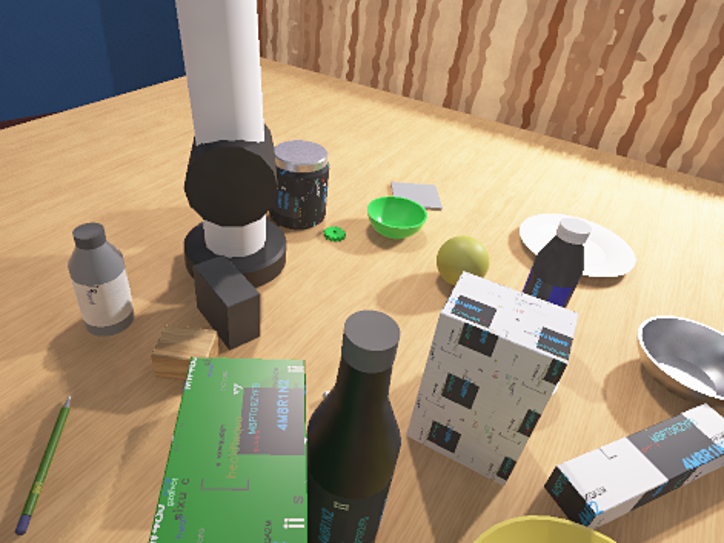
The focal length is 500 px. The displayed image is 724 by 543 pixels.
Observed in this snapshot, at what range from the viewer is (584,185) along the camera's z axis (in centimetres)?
96.1

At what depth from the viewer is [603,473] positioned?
45.5 cm

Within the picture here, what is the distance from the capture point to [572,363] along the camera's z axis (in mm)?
598

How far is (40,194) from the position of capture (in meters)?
0.738

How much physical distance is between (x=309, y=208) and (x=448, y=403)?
0.371 meters

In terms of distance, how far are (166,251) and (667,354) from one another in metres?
0.629

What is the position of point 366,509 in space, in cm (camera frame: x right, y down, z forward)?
(0.1, 15.1, 33.2)

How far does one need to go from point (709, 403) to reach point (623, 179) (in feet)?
1.869

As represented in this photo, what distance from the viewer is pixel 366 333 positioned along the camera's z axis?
26.8 centimetres

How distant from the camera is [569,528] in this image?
0.425 meters

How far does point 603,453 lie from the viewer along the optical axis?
47.0 cm

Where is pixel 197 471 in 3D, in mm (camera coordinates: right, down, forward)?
(-70, 84, 212)

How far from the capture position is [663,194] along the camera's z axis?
0.964 m

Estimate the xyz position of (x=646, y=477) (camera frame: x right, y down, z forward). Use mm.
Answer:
(235, 171, 457)

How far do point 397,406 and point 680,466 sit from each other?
9.55 inches

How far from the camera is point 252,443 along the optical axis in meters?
0.226

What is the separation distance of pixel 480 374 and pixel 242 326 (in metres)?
0.255

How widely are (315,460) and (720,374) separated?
50.6cm
